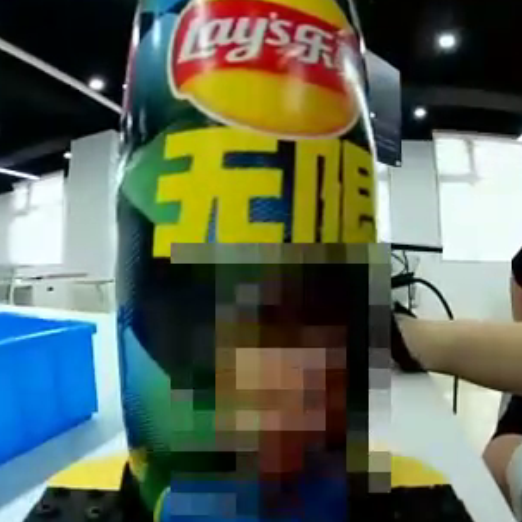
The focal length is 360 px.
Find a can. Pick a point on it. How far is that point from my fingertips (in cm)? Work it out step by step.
Where the fingertips would meet: at (242, 423), depth ≈ 12.4 cm
Can: at (248, 181), depth ≈ 5.9 cm
Ahead = object depth - fingertip depth = 5.9 - 12.4 = -6.5 cm
Right of the fingertips ≈ 0.2 cm
Down from the fingertips ≈ -6.8 cm
Distance = √(ahead² + right² + down²) = √((-6.5)² + 0.2² + (-6.8)²) = 9.4 cm
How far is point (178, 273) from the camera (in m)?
0.062
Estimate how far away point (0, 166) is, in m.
4.559
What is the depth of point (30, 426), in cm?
19.1
